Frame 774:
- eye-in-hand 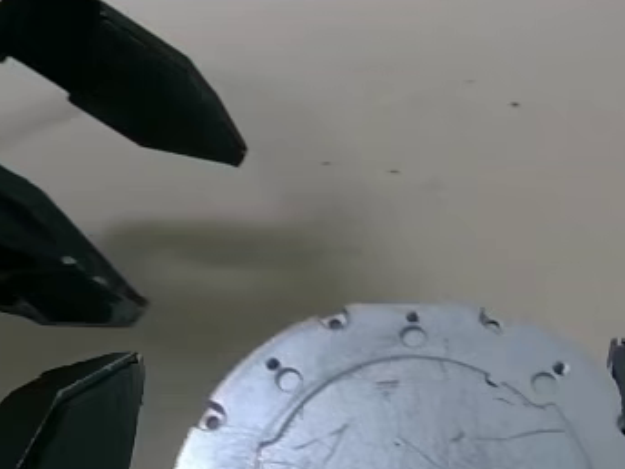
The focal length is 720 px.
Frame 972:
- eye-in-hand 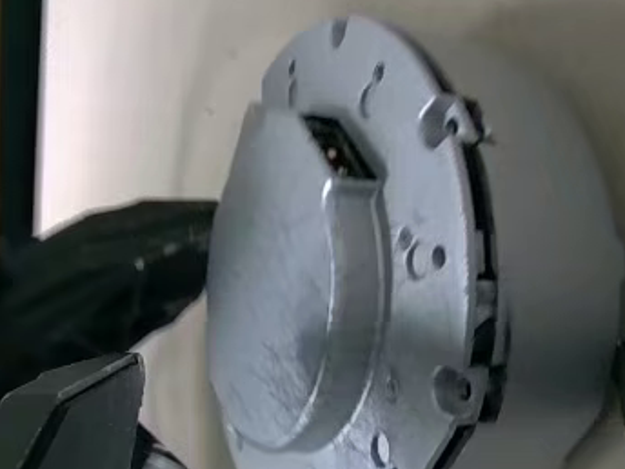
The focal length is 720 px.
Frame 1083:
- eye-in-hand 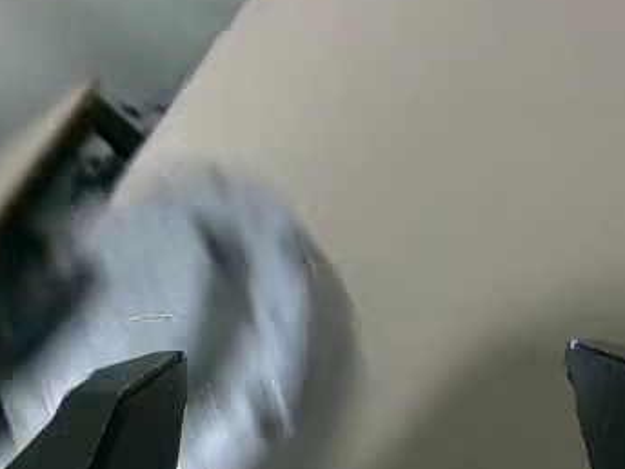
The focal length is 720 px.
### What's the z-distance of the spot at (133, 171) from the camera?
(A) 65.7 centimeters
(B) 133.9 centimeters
(A)

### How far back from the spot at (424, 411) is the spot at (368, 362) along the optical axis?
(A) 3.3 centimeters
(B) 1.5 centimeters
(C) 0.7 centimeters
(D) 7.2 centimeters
(A)

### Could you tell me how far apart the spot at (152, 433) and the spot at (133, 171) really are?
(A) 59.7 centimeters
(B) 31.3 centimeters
(A)

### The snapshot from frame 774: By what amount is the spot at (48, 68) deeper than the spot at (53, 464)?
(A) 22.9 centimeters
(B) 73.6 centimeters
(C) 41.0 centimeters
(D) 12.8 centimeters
(D)

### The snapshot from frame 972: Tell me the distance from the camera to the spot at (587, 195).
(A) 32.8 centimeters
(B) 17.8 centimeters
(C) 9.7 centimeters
(C)

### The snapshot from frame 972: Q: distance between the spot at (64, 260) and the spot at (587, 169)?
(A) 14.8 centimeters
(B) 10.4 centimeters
(B)

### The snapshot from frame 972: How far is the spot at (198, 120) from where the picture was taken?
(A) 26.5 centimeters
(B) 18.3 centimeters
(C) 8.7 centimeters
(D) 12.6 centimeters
(A)

